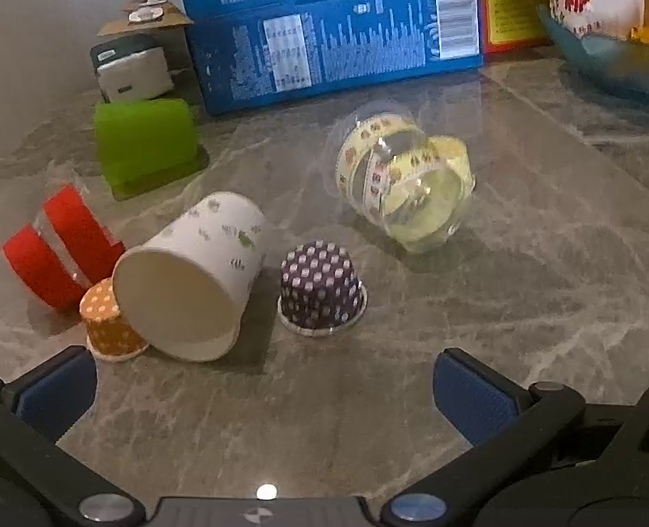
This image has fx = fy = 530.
Does the gap between the lens and the spot at pixel <439, 325> exceed 100 mm? (yes/no)
yes
Where in the image do you see a green cup, and how far from the camera (in millimetres)?
<146, 139>, 421 mm
Point to a grey marble table.
<593, 293>
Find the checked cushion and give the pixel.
no checked cushion in view
How far apart, point to point, are the white paper cup at <194, 278> and the spot at pixel <35, 69>? [millimetres]
approx. 638 mm
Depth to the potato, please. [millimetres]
no potato in this image
Find the orange dotted cup. Give the pixel, then the depth in millimetres.
<110, 321>, 275 mm
Along the viewing direction, how far away is the spot at pixel <75, 70>? [millimetres]
approx. 693 mm
